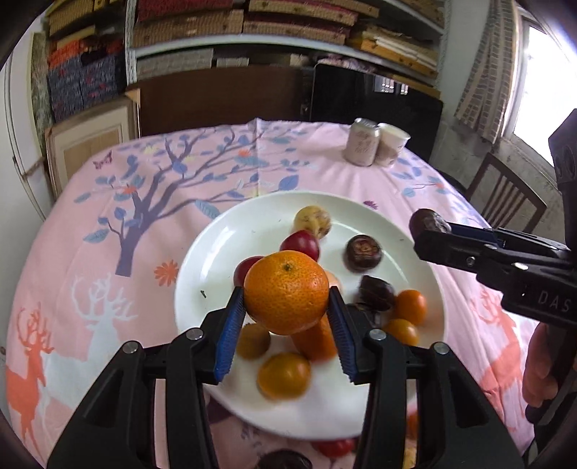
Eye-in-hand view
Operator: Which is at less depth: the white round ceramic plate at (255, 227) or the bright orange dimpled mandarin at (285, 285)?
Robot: the bright orange dimpled mandarin
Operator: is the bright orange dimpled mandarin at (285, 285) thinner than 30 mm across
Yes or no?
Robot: no
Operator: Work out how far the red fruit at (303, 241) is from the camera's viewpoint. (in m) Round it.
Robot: 0.21 m
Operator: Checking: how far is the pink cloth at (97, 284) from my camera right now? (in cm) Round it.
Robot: 18 cm
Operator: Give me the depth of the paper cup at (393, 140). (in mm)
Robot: 390 mm
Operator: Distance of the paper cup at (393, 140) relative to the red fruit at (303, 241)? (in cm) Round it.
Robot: 34 cm
